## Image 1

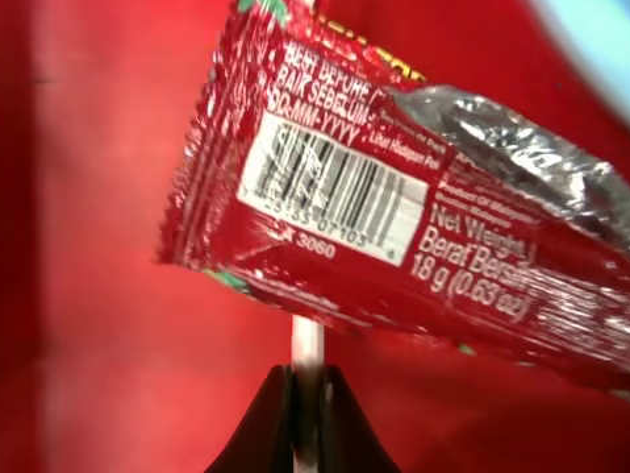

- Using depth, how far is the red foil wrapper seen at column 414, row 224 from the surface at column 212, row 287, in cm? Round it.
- around 5 centimeters
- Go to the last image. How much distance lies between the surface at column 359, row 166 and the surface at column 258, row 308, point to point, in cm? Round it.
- around 5 centimeters
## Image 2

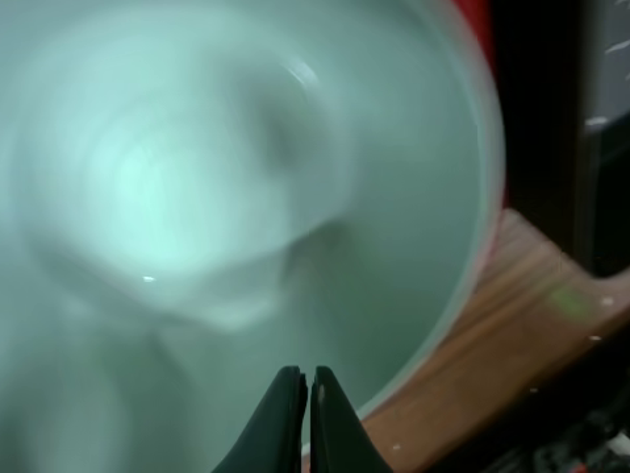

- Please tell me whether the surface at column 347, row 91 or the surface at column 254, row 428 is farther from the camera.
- the surface at column 347, row 91
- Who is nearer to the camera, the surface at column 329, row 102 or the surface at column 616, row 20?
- the surface at column 329, row 102
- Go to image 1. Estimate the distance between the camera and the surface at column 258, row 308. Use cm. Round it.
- around 11 centimeters
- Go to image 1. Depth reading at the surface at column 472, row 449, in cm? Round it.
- around 11 centimeters
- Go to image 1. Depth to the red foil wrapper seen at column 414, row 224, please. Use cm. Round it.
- around 9 centimeters
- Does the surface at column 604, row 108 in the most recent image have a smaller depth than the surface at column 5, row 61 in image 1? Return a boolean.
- false
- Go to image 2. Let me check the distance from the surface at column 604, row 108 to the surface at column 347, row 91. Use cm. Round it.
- around 12 centimeters
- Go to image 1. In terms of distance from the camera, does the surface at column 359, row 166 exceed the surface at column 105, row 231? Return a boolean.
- false
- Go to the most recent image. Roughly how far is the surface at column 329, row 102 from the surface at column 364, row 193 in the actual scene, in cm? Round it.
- around 3 centimeters
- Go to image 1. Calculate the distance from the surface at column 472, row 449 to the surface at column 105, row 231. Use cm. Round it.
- around 11 centimeters
